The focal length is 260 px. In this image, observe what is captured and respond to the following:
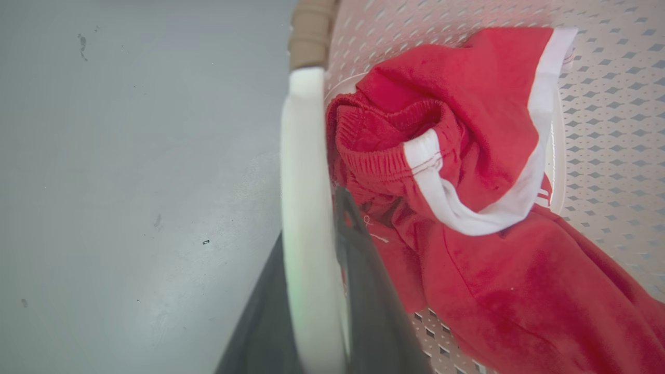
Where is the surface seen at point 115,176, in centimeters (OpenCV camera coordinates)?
(-31.4, -0.4, 36.0)

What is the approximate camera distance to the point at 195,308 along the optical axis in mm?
368

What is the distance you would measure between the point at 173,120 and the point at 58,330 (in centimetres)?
35.4

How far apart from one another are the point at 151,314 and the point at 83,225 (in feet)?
0.527

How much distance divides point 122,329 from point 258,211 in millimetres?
261

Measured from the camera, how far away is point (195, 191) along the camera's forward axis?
14.74 inches

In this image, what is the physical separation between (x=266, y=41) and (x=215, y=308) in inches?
16.39

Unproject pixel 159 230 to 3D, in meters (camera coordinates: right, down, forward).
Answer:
(-0.250, 0.075, 0.364)

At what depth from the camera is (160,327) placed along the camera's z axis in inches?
14.24

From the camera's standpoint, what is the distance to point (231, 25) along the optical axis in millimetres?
393

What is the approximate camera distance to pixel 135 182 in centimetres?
36.3

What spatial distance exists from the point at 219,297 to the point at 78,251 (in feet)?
0.694

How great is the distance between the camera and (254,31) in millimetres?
399

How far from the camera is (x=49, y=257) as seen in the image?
34.6 cm

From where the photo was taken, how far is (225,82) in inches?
15.21

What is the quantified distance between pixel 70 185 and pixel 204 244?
0.690 ft

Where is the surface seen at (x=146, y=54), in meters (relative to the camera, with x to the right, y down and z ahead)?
(-0.275, -0.185, 0.369)

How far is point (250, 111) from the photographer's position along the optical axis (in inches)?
15.23
